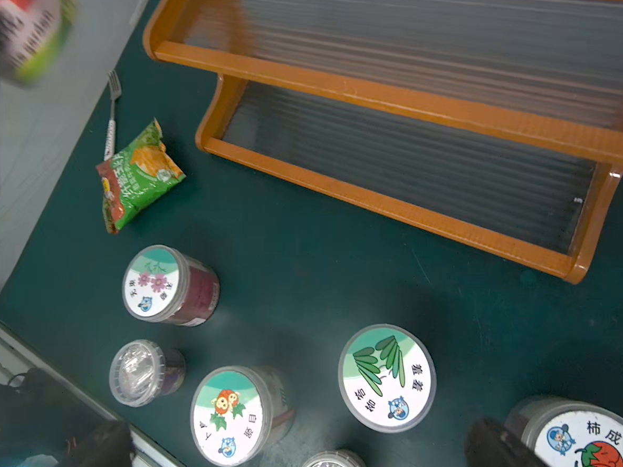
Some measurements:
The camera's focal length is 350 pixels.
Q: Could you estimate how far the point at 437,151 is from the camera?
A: 45.1 cm
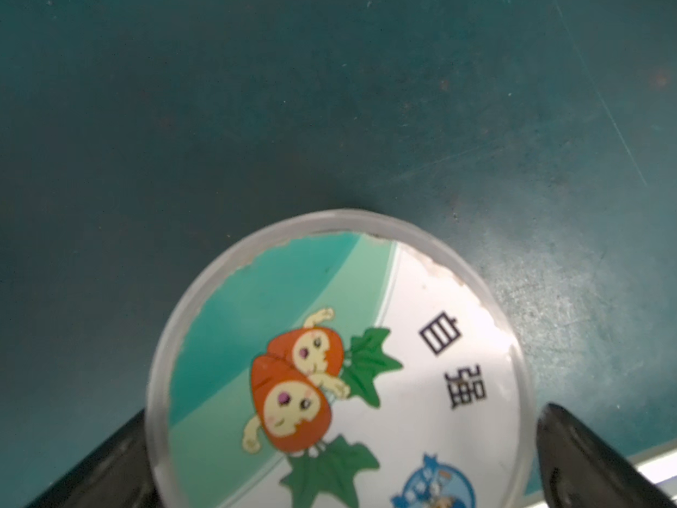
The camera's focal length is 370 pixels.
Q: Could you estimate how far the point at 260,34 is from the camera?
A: 15.3 cm
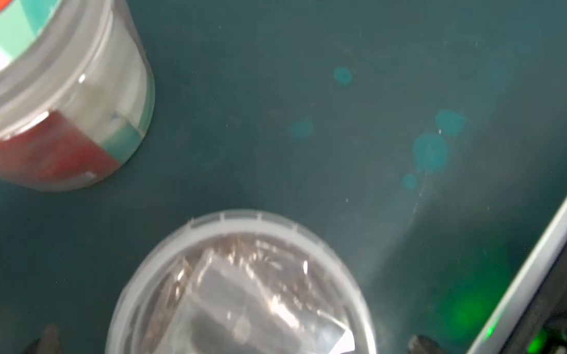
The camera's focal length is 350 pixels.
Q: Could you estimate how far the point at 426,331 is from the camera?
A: 16.3 cm
